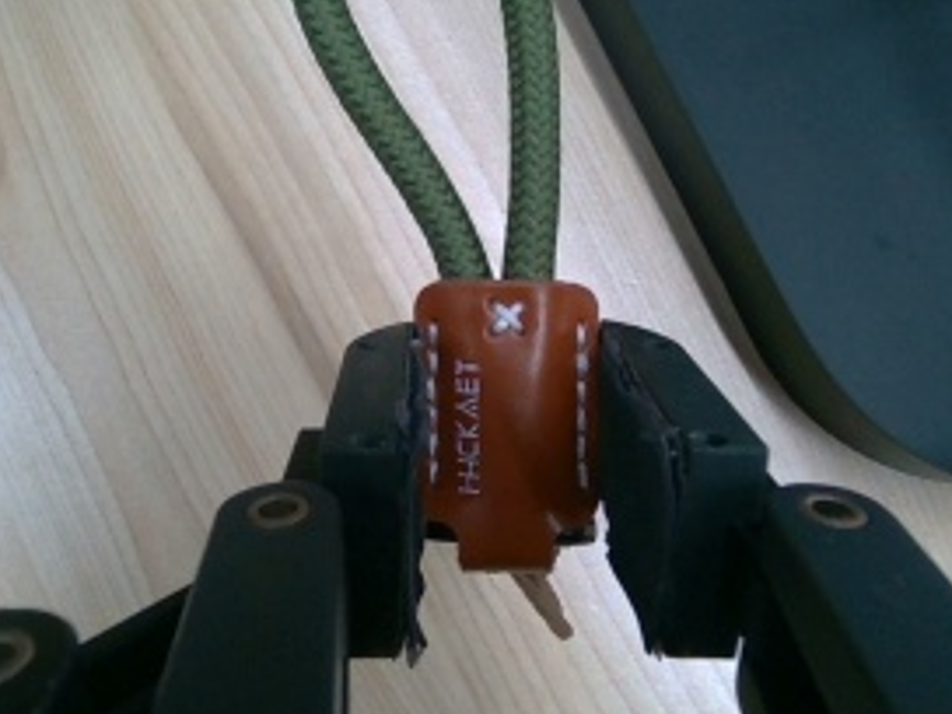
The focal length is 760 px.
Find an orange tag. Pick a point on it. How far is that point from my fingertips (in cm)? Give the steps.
Where the fingertips would meet: at (503, 386), depth ≈ 11.2 cm
Orange tag: at (509, 334), depth ≈ 9.4 cm
Ahead = object depth - fingertip depth = 9.4 - 11.2 = -1.8 cm
Right of the fingertips ≈ -0.1 cm
Down from the fingertips ≈ -0.8 cm
Total distance = √(ahead² + right² + down²) = √((-1.8)² + (-0.1)² + (-0.8)²) = 2.0 cm
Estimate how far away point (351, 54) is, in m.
0.097
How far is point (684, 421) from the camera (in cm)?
7.7
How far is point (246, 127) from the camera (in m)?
0.233
